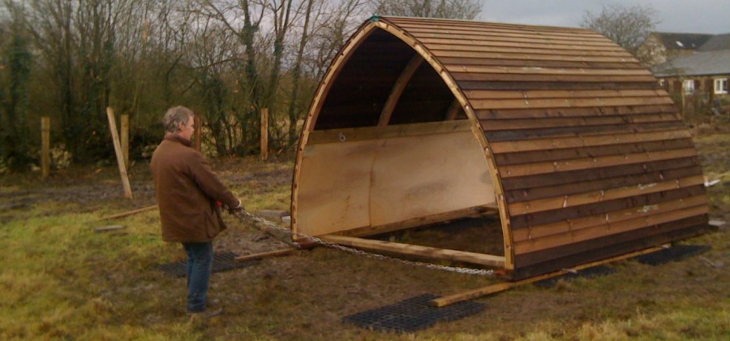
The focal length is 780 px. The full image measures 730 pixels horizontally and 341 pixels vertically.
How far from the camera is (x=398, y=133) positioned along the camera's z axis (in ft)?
35.3

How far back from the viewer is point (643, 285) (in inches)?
292

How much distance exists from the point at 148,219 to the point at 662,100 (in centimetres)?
760

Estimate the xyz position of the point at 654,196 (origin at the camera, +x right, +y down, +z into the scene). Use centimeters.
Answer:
(329, 30, 889)

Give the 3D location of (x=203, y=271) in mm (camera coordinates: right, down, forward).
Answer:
(-1376, 863, 6680)

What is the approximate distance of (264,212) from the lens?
1234 cm

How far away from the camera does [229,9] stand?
23922 mm

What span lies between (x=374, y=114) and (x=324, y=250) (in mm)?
2075

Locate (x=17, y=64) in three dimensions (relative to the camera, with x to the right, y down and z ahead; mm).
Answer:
(-7906, -2408, 17781)

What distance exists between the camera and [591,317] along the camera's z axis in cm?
609

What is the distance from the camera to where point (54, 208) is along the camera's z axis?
13586 mm

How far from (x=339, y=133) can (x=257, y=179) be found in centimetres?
804

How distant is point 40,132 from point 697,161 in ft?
48.2

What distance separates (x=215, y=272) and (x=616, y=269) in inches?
166

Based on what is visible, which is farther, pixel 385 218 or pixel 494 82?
pixel 385 218

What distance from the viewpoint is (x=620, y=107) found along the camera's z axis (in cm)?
911

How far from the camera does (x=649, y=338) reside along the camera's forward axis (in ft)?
18.4

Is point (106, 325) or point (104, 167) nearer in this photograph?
point (106, 325)

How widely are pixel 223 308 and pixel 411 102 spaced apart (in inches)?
193

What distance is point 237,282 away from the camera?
7.98 meters

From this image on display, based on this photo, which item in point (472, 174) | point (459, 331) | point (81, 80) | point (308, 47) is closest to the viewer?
point (459, 331)

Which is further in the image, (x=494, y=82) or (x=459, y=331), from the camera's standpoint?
(x=494, y=82)

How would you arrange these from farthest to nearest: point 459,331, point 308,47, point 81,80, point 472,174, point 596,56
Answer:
point 308,47
point 81,80
point 472,174
point 596,56
point 459,331
